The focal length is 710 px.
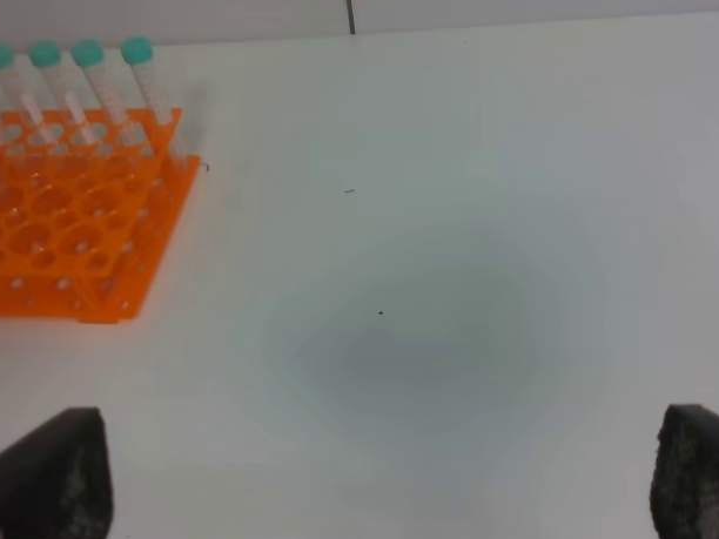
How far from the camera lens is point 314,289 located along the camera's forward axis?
1.611 ft

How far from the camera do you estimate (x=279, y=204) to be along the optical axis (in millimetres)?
548

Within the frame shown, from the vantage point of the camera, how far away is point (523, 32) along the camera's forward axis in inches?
27.18

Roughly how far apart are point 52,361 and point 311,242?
18.9 cm

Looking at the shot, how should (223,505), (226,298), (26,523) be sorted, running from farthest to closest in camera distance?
(226,298) > (223,505) > (26,523)

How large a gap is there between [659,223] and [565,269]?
8.3cm

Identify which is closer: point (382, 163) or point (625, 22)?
point (382, 163)

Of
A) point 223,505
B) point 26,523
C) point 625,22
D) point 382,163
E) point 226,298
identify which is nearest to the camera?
point 26,523

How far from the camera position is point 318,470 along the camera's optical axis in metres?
0.404

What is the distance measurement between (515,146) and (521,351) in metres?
0.201

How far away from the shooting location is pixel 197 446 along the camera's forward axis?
41.6 cm

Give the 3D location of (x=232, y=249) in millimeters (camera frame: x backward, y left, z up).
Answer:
(-519, 92, 14)

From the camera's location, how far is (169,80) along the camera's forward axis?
66.2 cm

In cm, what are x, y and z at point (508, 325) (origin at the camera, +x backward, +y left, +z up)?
(-46.2, -9.6, -3.6)

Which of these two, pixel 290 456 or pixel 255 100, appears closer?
pixel 290 456

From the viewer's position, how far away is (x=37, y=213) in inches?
19.75

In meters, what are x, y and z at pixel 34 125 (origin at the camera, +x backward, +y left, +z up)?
(-0.542, 0.243, 0.108)

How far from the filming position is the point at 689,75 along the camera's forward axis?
0.630 metres

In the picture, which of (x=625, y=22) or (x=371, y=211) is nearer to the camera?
(x=371, y=211)

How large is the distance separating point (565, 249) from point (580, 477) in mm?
170

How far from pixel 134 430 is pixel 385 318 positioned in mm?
169

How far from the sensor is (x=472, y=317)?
46.8cm

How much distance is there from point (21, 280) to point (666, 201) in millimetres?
458
